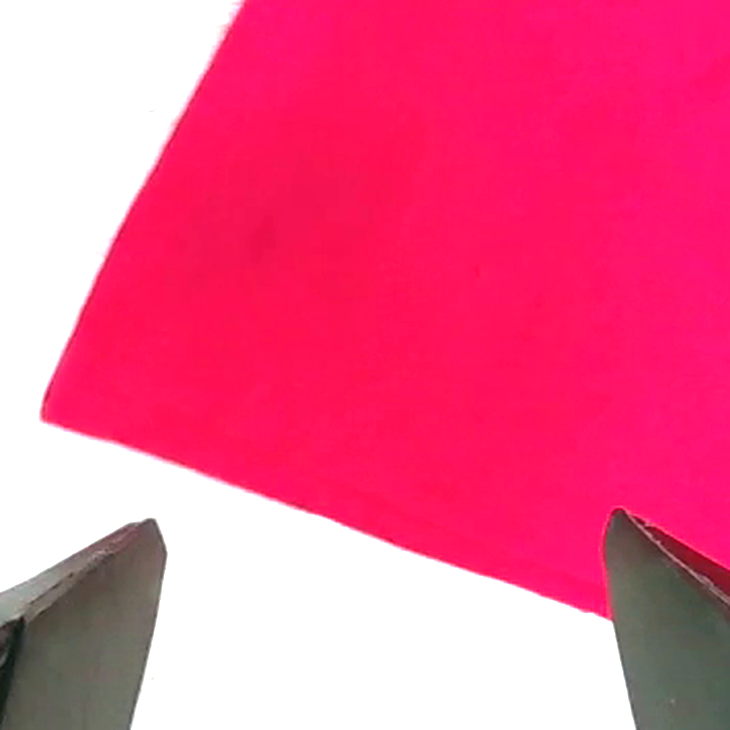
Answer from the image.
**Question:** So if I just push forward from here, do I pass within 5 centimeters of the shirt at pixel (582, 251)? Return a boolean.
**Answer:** False

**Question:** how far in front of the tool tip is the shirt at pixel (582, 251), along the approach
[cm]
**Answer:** 12.0 centimeters.

